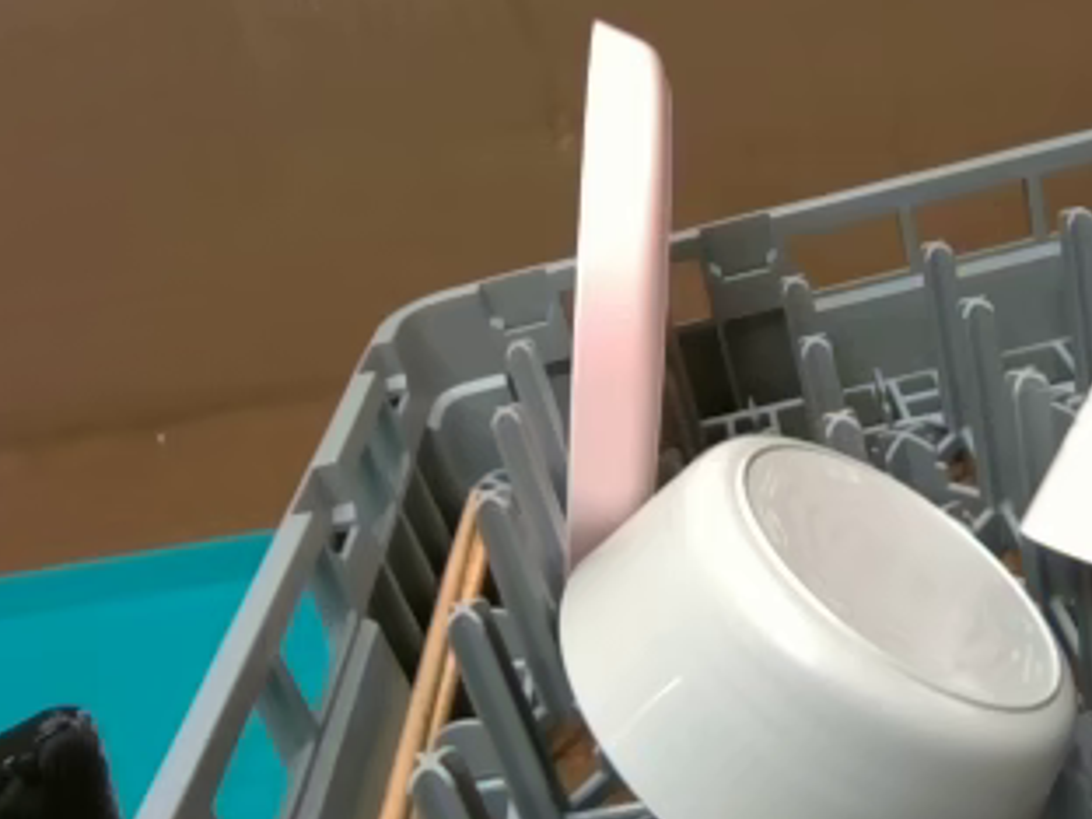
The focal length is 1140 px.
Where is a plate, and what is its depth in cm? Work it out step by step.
Position in the image: (621, 257)
Edge pixels: (576, 290), (667, 293)
Span in pixels = √((667 - 576)² + (293 - 290)²) = 91 px
Real span ≈ 2.2 cm
Depth = focal length × real span / span in pixels = 1140 × 2.2 / 91 = 27.6 cm
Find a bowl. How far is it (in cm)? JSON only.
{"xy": [817, 677], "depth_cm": 21.7}
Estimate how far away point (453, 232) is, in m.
0.627
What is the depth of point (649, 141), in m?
0.290
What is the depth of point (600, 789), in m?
0.314
